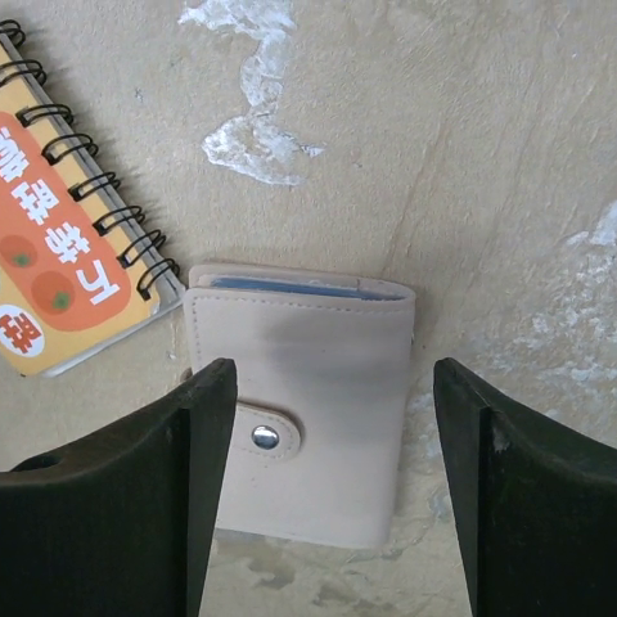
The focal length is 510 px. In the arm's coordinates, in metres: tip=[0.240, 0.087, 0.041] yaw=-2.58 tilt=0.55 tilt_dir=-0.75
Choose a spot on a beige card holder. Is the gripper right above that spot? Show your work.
Beige card holder: pixel (318, 341)
Where the gripper would land: (343, 346)
Offset right in the picture ≈ -0.008 m
Offset up in the picture ≈ 0.002 m
Picture right, in the arm's axes = (cos(yaw), sin(yaw)) = (cos(-2.58), sin(-2.58)) = (-0.846, -0.533)
Picture up, in the arm's axes = (-sin(yaw), cos(yaw)) = (0.533, -0.846)
Move = offset right × picture right + offset up × picture up = -0.008 × (-0.846, -0.533) + 0.002 × (0.533, -0.846) = (0.008, 0.003) m
Target = tip + move = (0.240, 0.087) + (0.008, 0.003) = (0.248, 0.090) m
Distance to move = √(0.008² + 0.003²) = 0.009 m
Lined up (within 0.02 m)? 0.009 < 0.02, so yes
